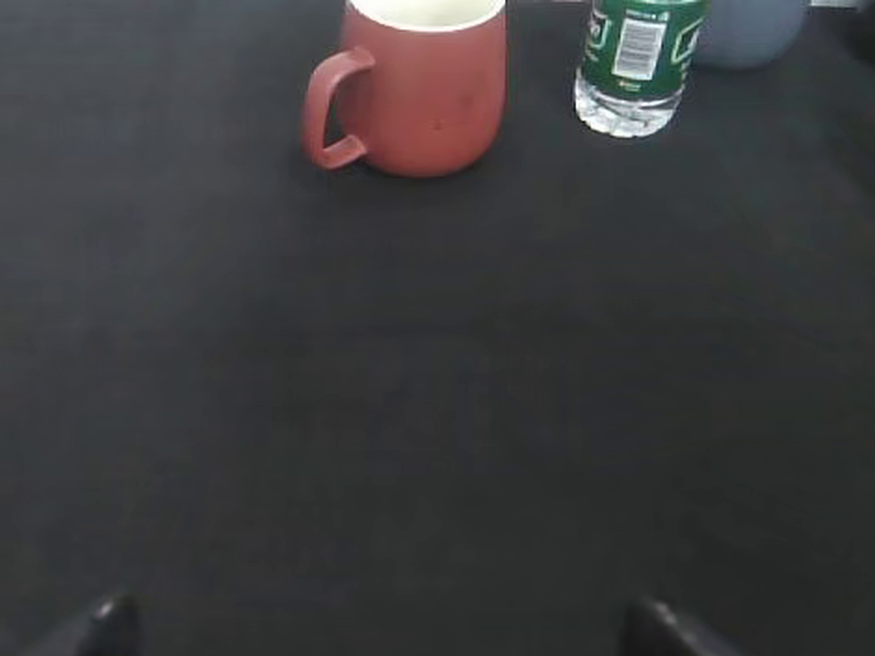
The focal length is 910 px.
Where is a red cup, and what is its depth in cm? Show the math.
Position in the image: (415, 82)
Edge pixels: (309, 88), (504, 88)
Size in pixels = 504 - 309 = 195 px
True size ≈ 10.3 cm
Depth = focal length * true size / size in pixels = 910 * 10.3 / 195 = 48.1 cm
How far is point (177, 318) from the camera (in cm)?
41.2
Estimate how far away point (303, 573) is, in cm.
32.5
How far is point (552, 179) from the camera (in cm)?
48.7
